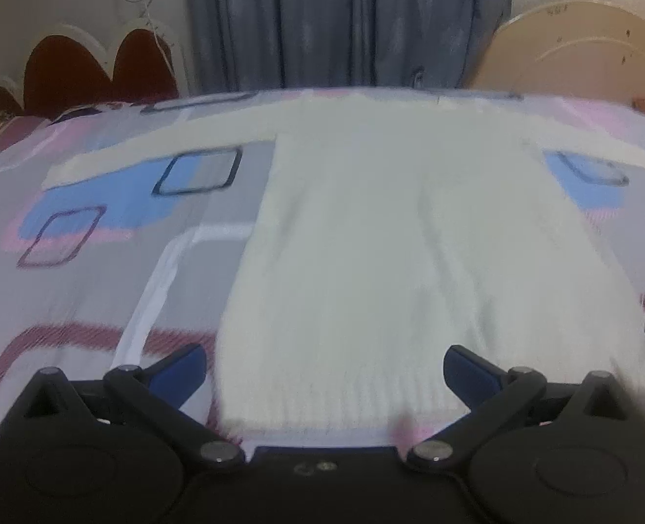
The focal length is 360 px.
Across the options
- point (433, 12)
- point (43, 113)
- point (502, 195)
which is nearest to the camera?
point (502, 195)

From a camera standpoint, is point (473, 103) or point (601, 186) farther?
point (473, 103)

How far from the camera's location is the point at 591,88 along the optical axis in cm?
131.0

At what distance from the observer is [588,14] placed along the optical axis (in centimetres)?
105.9

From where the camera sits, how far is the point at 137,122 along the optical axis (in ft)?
1.976

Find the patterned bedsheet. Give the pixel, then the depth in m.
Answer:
(91, 282), 0.299 m

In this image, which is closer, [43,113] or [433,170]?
[433,170]

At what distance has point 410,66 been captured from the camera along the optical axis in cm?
130.2

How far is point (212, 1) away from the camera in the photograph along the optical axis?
1.146 meters

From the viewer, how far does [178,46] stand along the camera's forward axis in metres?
1.303

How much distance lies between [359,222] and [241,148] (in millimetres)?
233

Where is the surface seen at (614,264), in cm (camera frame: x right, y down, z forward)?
(28.9, 0.3, 27.9)

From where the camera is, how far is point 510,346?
0.228 meters

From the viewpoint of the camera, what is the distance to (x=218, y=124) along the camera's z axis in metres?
0.545

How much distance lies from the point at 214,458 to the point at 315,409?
0.160 metres

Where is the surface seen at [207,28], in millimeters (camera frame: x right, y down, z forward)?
(-471, -949, 1222)

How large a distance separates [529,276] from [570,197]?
17.7 cm

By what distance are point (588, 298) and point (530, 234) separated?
0.090 metres
